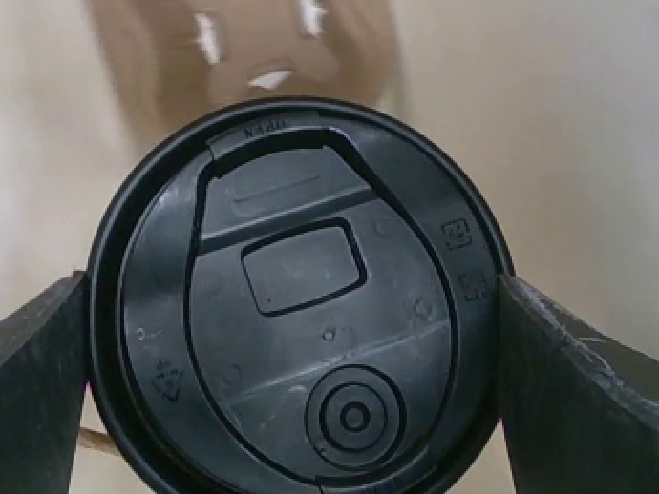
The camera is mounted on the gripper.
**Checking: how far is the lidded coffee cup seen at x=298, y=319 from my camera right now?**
Approx. 0.137 m

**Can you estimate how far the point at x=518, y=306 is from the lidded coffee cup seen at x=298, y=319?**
Approx. 0.039 m

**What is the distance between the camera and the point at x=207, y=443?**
Approx. 0.133 m

